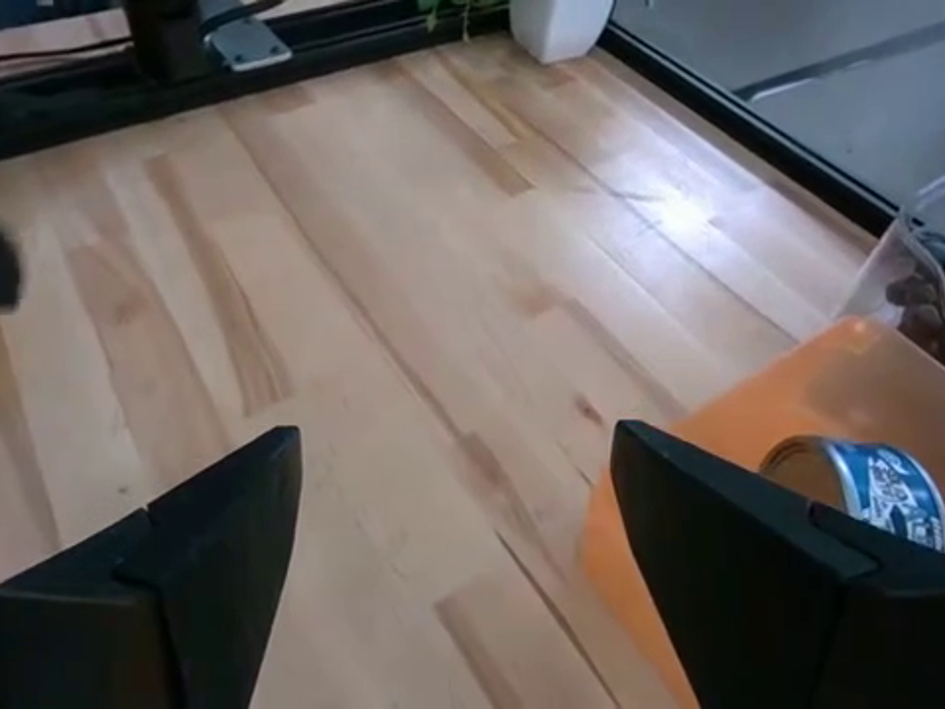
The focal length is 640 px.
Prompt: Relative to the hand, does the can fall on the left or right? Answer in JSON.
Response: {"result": "right"}

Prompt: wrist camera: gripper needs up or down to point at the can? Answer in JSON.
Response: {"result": "down"}

